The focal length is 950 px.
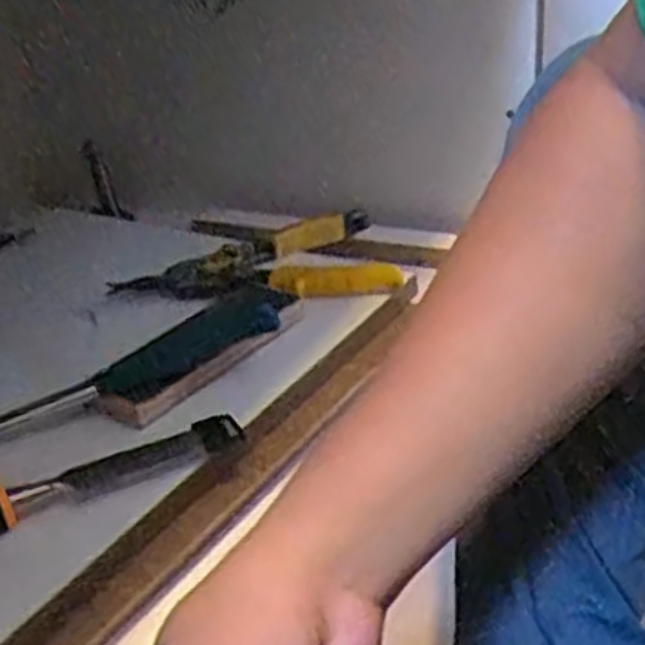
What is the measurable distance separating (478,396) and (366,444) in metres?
0.046

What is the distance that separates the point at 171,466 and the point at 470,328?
27.0cm

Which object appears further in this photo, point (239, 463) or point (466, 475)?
point (239, 463)

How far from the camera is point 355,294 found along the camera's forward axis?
2.412ft

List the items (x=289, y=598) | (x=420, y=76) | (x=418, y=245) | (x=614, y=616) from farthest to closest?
(x=418, y=245), (x=420, y=76), (x=614, y=616), (x=289, y=598)

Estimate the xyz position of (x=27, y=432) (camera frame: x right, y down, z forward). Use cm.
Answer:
(-19.0, 7.1, 60.7)

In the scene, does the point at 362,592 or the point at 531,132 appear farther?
the point at 531,132

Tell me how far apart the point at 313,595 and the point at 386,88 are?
1.522 feet

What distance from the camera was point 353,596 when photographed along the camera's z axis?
1.124 ft

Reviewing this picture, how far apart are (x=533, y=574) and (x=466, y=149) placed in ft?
1.412

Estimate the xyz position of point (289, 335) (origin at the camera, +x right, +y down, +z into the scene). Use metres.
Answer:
(-0.023, 0.010, 0.681)

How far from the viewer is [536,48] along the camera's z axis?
0.790 metres

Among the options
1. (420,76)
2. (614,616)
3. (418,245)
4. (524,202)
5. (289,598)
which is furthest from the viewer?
(418,245)

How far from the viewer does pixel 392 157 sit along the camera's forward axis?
0.821 metres

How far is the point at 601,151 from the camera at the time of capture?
0.363 m

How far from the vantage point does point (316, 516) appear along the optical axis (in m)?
0.349

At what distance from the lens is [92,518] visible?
56.0cm

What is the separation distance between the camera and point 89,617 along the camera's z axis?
0.499 m

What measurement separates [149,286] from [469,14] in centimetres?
32.4

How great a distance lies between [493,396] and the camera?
0.357 m

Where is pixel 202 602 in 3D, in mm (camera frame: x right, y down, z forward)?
(-44, 103, 345)

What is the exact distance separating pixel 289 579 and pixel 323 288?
1.338ft

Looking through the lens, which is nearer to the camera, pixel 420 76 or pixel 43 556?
pixel 43 556
